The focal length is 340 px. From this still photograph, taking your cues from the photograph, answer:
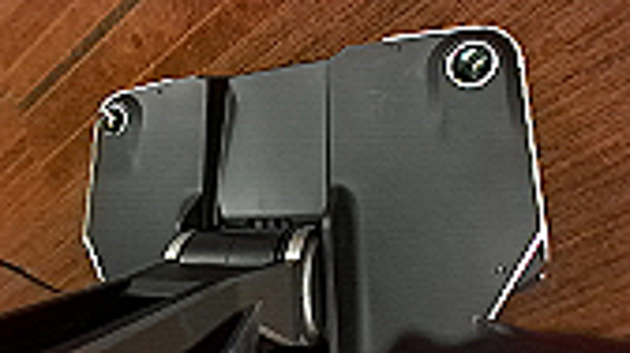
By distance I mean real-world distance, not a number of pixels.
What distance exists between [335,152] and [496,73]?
0.667 feet

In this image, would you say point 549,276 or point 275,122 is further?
point 549,276

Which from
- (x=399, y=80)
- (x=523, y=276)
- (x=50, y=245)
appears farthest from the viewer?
(x=50, y=245)

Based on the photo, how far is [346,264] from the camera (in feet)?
1.270

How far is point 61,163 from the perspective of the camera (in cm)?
93.5

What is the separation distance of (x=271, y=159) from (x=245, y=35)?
1.373 feet

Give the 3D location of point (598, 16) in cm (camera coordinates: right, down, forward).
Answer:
(47.8, -26.9, 57.1)

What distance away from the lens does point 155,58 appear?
840mm

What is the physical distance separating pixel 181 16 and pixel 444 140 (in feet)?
2.370

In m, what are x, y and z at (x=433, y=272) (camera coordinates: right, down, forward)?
(0.130, 0.106, 0.373)

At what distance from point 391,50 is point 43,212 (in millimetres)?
1047

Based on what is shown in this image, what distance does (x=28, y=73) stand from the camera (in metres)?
0.994

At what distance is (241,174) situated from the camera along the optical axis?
0.495 meters

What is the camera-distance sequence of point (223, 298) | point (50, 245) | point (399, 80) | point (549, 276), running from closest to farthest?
point (223, 298) < point (399, 80) < point (549, 276) < point (50, 245)

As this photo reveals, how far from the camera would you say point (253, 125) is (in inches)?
19.78

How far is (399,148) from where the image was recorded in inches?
15.87

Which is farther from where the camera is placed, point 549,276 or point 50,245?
point 50,245

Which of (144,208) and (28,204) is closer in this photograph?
(144,208)

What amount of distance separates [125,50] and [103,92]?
0.125 m

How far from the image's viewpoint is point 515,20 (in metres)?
0.612

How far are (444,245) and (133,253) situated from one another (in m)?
0.440

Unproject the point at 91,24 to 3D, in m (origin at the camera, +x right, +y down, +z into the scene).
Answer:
(-0.601, -0.411, 0.915)

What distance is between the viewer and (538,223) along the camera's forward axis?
35.6cm
